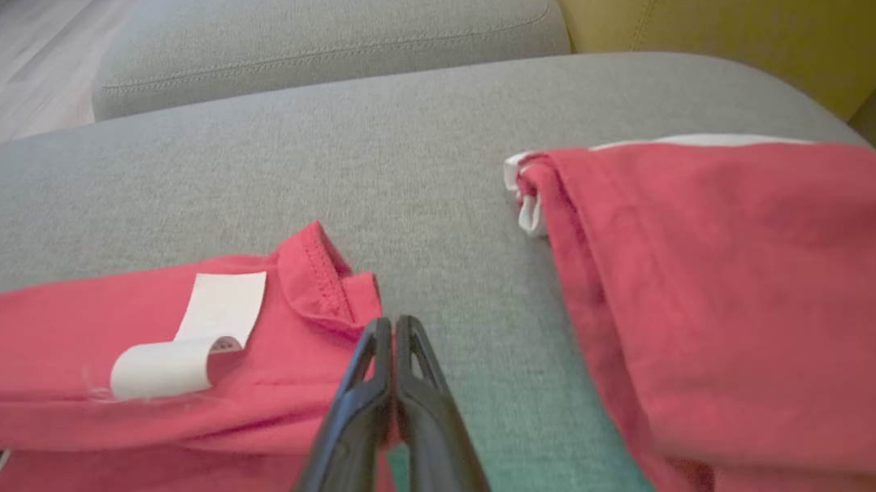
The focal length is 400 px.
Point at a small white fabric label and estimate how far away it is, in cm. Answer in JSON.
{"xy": [158, 369], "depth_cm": 10.0}
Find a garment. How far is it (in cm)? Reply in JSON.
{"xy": [114, 474], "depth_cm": 12.8}
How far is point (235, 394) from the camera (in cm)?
10.7
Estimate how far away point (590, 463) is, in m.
0.12
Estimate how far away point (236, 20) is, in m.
0.42
